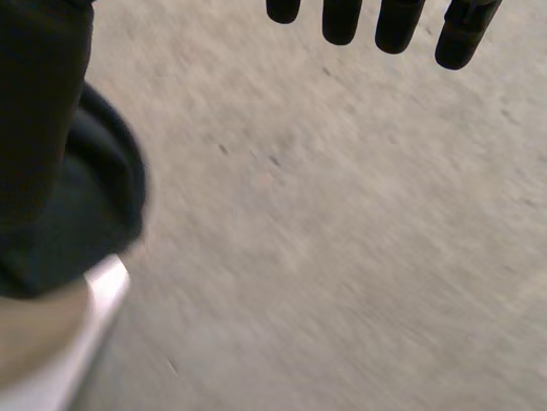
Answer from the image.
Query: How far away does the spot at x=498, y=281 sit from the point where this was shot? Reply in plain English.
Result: Looking through the camera, the spot at x=498, y=281 is about 0.676 m away.
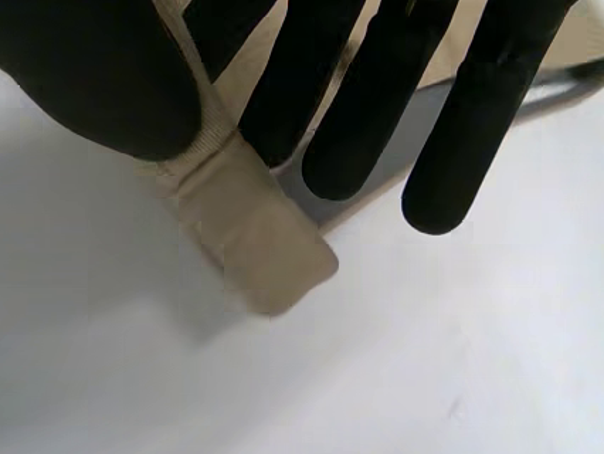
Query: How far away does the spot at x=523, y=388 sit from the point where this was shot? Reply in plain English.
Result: Looking through the camera, the spot at x=523, y=388 is about 0.275 m away.
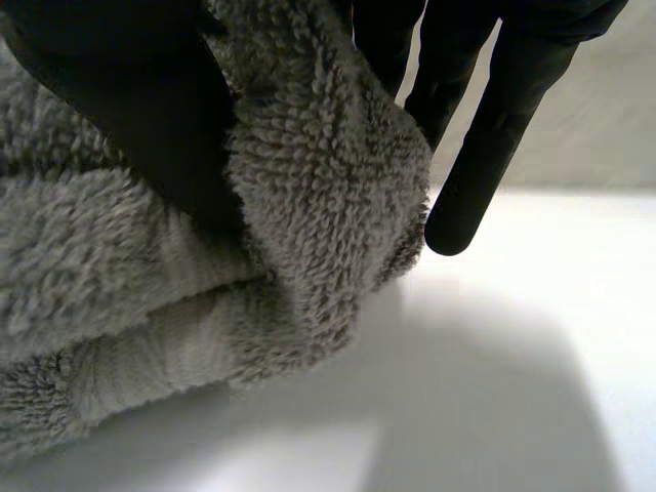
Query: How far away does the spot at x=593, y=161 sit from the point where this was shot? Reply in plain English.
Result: Looking through the camera, the spot at x=593, y=161 is about 0.494 m away.
